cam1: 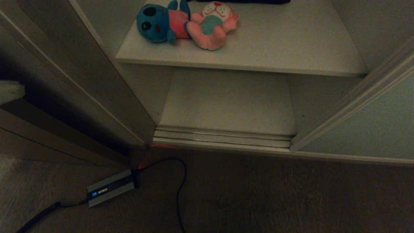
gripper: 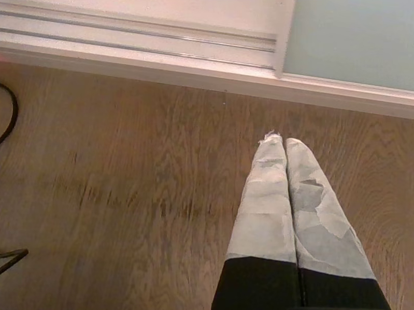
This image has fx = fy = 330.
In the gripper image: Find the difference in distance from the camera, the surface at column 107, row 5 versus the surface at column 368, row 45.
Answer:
22.3 cm
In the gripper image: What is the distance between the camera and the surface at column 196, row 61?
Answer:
70.1 cm
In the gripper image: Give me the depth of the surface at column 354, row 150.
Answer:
67.2 cm
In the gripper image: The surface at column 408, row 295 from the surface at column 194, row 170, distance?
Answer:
48.3 cm
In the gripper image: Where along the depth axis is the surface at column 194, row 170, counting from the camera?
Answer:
69.8 cm
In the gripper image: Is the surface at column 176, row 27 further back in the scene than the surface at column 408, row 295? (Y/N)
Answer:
Y
